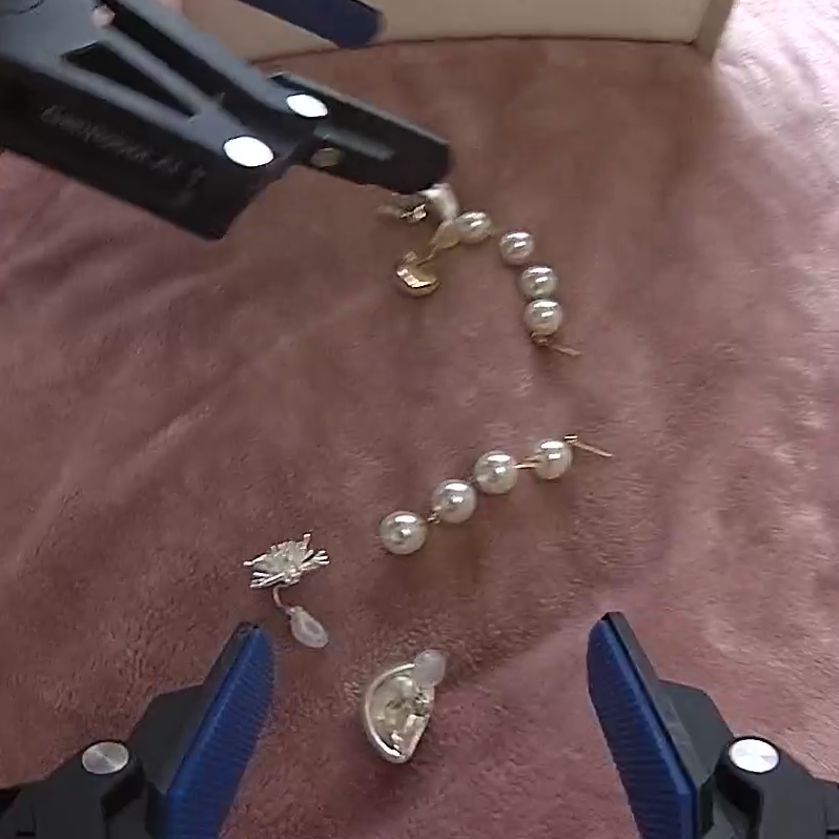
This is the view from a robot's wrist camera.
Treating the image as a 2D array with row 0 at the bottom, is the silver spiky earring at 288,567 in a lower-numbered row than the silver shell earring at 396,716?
No
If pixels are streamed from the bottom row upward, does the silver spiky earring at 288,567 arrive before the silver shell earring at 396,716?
No
